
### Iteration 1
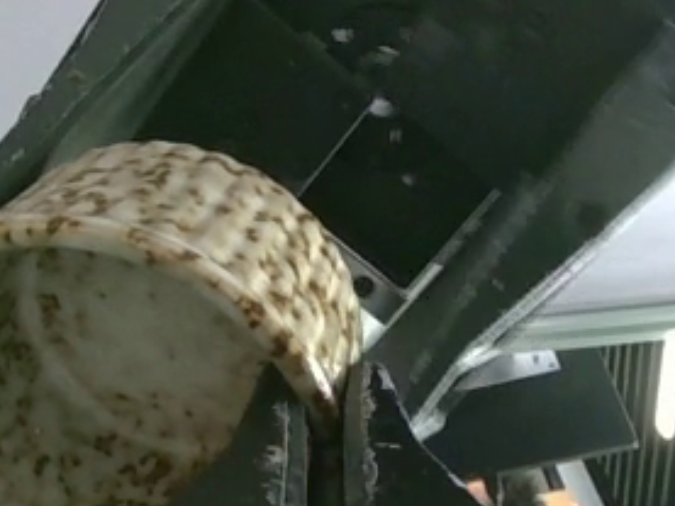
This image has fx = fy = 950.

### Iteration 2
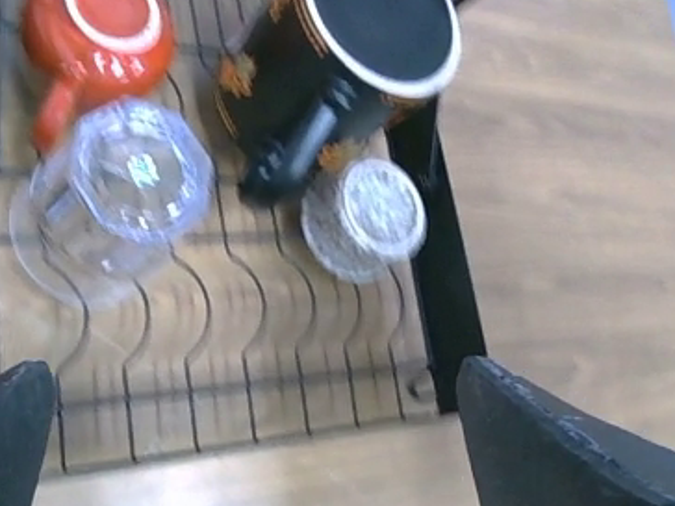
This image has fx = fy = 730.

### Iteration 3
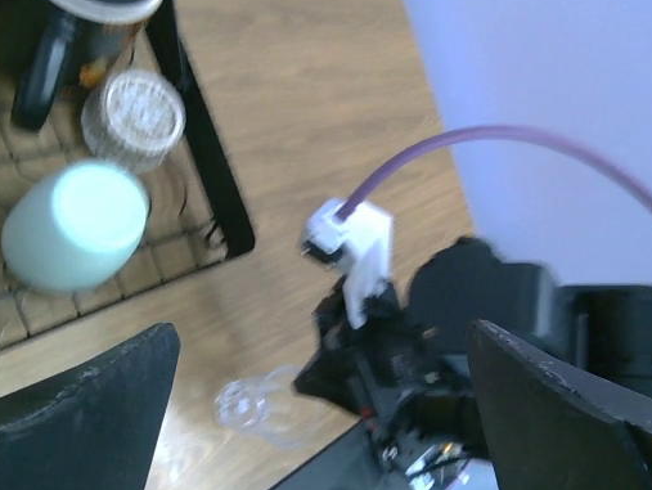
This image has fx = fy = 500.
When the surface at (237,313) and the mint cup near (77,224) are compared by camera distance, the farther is the surface at (237,313).
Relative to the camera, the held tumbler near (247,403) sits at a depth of 18 inches.
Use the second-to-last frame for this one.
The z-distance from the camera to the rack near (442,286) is 19 inches.
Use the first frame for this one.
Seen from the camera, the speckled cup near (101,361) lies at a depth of 7 inches.
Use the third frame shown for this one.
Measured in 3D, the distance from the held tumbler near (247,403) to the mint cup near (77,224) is 10 inches.
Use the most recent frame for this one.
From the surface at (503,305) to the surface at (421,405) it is 15 inches.
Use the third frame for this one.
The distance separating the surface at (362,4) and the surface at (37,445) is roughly 29 inches.
